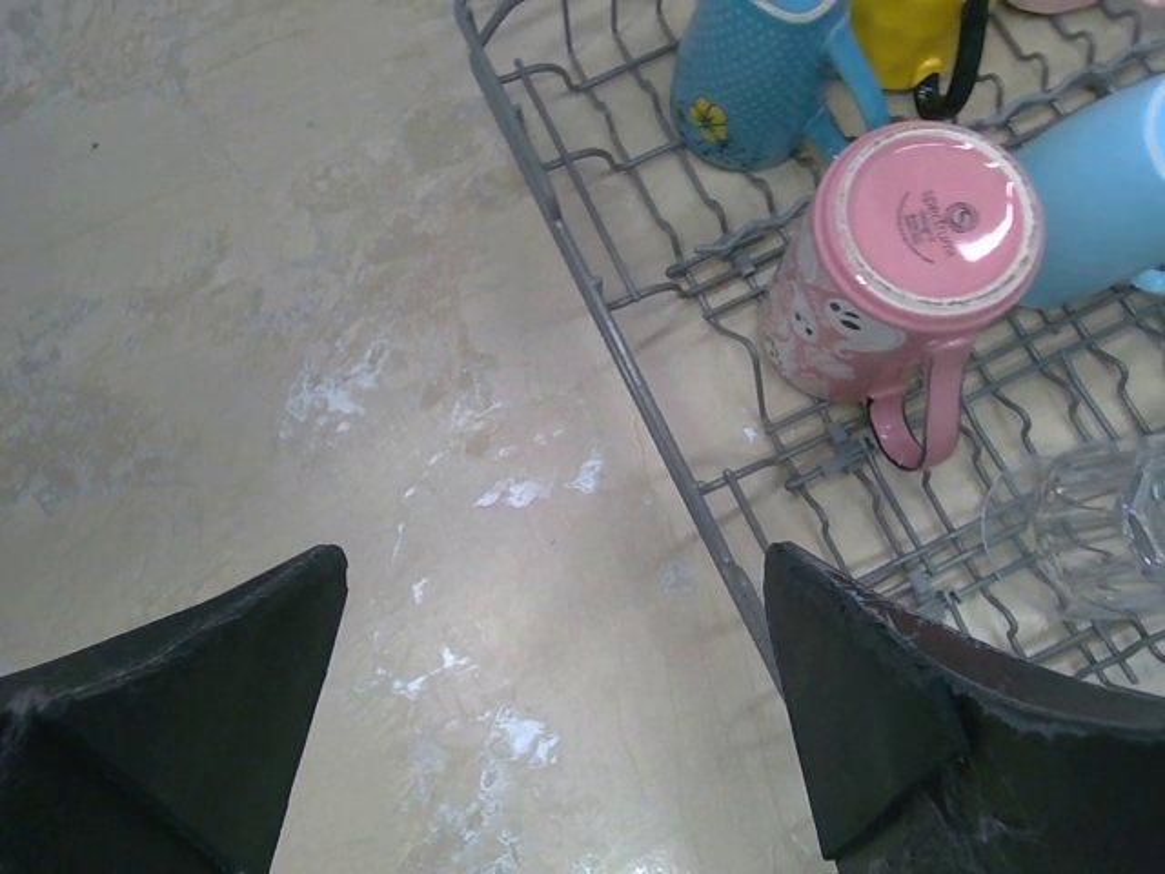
Compare the depth of the pink cup at (920, 241) and the yellow cup at (916, 44); which is closer to the camera?
Answer: pink cup
width of the pink cup at (920, 241) (centimetres)? Digits only.
Answer: 7.6
Determine the length of the pink cup at (920, 241). Use centimetres. Digits only.
Answer: 12.9
